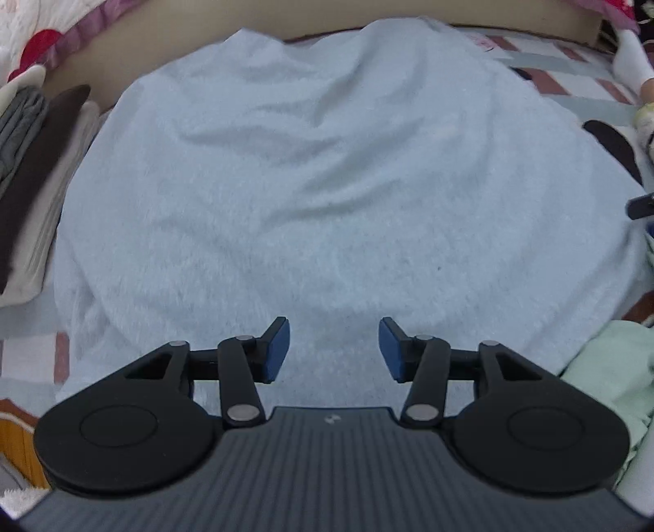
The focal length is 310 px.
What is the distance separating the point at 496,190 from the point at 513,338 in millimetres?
126

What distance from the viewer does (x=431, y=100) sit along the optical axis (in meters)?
0.280

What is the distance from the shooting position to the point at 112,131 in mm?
311

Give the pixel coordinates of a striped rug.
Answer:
(572,82)

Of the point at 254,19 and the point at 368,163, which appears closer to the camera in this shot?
the point at 368,163

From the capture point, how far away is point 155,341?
20.6 cm

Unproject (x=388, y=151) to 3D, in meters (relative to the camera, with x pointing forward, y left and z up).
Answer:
(0.264, -0.050, 0.097)

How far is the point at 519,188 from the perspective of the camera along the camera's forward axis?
0.228 meters

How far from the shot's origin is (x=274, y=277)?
22.6 cm

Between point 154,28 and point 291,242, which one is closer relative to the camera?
point 291,242

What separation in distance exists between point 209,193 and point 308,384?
0.613 ft

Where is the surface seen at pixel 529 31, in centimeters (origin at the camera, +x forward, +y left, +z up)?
(40.4, -41.4, 47.5)

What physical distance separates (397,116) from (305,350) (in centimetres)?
23.2

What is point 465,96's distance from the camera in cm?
27.9

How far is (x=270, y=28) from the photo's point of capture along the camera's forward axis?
38.1 centimetres

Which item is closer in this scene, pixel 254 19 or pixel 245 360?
pixel 245 360

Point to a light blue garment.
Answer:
(327,184)

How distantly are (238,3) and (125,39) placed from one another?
0.194m

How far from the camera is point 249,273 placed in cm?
22.8
